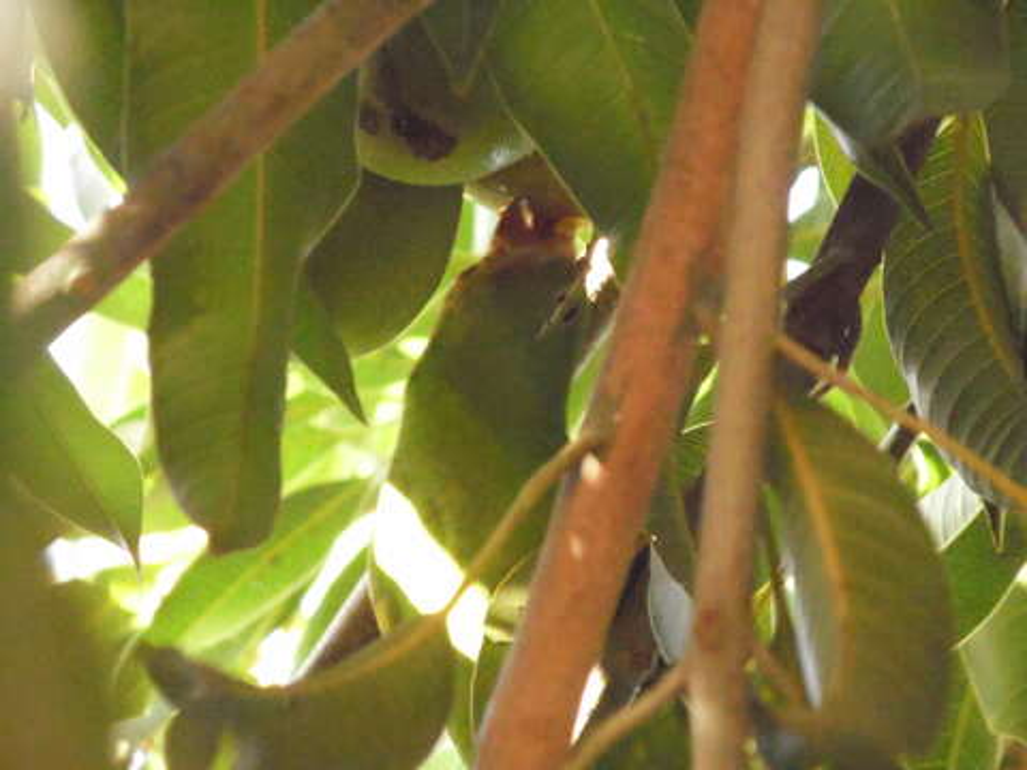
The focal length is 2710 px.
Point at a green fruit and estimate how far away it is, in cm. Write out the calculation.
Position in the image: (431, 118)
Opposite edges: (360, 75), (506, 165)
Apparent size = sqrt((506 - 360)**2 + (165 - 75)**2) = 172 px
Real size ~ 7.0 cm
Distance = focal length * real size / apparent size = 2710 * 7.0 / 172 = 110.3 cm
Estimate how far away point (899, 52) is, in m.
0.97
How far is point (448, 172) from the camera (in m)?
1.13
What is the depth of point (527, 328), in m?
1.12
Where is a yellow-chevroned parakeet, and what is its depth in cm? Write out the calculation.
Position in the image: (484, 411)
Opposite edges: (386, 625), (553, 219)
Apparent size = sqrt((553 - 386)**2 + (625 - 219)**2) = 439 px
Real size ~ 17.7 cm
Distance = focal length * real size / apparent size = 2710 * 17.7 / 439 = 109.3 cm
